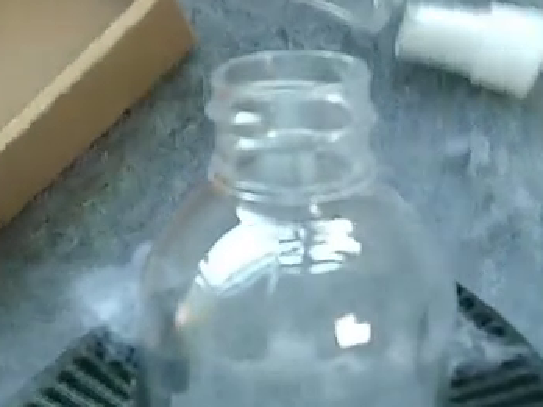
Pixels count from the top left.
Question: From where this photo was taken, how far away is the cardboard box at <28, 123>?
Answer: 19.9 cm

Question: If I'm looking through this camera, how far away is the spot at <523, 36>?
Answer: 20.7 cm

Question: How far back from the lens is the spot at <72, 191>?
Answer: 23.8 cm

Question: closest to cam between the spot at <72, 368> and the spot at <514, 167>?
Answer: The spot at <72, 368>

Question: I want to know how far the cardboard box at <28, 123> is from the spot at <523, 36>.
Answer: 14.4 cm

